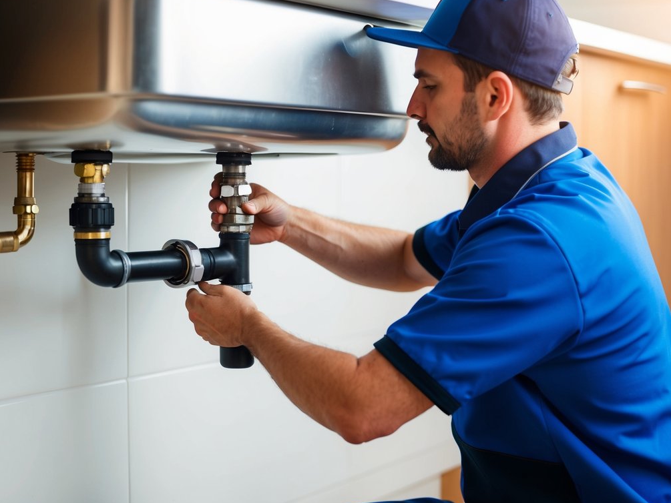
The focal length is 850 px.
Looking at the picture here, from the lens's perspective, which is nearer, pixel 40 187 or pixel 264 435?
pixel 40 187

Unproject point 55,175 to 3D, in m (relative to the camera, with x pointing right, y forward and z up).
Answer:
(-0.35, 1.06, 0.10)

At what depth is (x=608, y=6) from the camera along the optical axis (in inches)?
80.2

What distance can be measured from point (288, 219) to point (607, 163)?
72 cm

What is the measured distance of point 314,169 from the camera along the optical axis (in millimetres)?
1387

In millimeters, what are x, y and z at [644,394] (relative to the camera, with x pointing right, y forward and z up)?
(321, 891, -149)

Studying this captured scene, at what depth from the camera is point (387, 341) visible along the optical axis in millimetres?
805

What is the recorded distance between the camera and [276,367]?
0.87m

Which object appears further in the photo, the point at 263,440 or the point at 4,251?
the point at 263,440

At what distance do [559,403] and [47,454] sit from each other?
24.7 inches

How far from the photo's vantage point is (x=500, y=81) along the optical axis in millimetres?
928

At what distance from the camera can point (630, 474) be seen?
35.1 inches

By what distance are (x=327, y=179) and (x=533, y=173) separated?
0.51m

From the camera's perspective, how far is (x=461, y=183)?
1669 millimetres

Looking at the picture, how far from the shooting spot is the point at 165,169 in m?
1.18

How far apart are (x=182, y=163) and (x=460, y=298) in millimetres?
563

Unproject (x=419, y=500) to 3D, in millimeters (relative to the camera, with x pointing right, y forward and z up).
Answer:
(108, 1092, -319)

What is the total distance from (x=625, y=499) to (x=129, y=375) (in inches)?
25.6

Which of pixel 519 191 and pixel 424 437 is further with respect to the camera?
pixel 424 437

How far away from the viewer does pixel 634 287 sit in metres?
0.88

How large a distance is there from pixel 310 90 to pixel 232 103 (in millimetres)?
100

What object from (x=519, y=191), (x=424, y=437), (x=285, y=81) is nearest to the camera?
(x=285, y=81)

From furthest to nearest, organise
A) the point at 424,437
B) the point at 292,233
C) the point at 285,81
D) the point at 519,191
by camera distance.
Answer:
the point at 424,437, the point at 292,233, the point at 519,191, the point at 285,81
